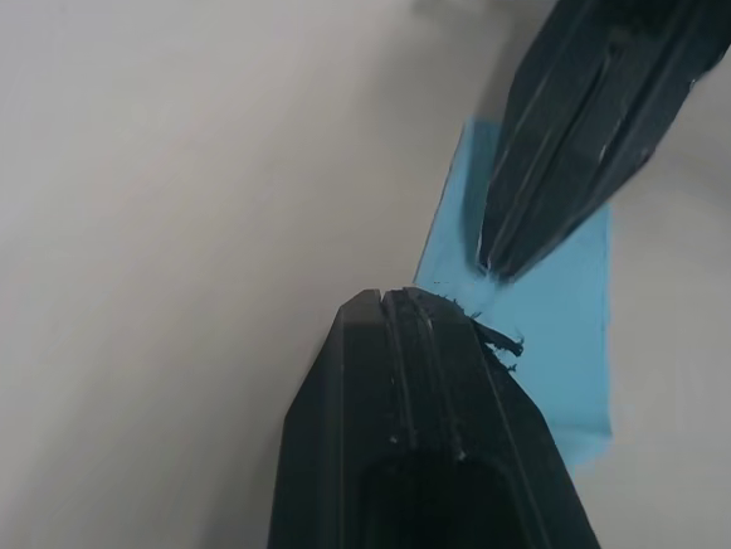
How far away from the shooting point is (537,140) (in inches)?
3.51

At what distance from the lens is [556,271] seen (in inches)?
4.04

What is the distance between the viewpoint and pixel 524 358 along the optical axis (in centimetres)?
9.3

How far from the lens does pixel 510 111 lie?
9.4 centimetres

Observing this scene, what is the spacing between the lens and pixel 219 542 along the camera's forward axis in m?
0.081

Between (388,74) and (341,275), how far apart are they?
6.1 centimetres

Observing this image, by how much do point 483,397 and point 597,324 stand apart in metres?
0.048

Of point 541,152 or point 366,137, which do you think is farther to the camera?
point 366,137

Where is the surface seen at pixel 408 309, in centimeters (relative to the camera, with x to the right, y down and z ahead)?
(0.6, 0.5, 7.5)

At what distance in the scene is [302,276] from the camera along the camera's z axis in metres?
0.106

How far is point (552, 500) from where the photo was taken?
5.5cm

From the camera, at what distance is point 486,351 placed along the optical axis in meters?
0.069

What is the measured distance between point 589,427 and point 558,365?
1.2cm

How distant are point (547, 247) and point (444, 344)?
0.035m

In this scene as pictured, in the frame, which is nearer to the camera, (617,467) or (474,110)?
(617,467)

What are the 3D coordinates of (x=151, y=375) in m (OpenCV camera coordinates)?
(-0.042, 0.020, 0.096)

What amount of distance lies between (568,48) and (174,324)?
0.301 feet

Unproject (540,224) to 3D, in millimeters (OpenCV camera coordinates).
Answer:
(32, -9, 90)

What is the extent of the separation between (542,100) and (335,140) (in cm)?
5.2

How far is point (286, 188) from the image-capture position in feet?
0.381
